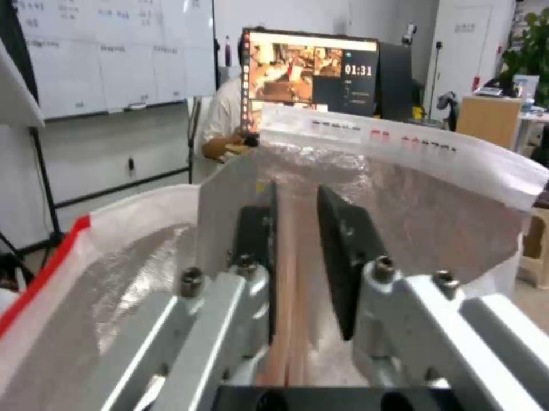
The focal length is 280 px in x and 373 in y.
1. Estimate depth: the point at (219,52). Give it in m.
3.26 m
2. What's the range from the camera to the point at (112,165)? Give it in m.
2.62 m
3. When you look at this picture and think about how far things are from the camera, which would you say is nearer, the point at (122,127) or the point at (213,36)?
the point at (122,127)
4. Say the depth of the point at (462,143). Give it in m.
0.22 m
5. Distance of the point at (249,38) relative to the point at (111,160)? Give it in m.
1.94 m
6. How far does the camera sit from the point at (111,160)? Give it in m.
2.60 m
7. The point at (249,38) — depth? Give it in m.
1.30 m
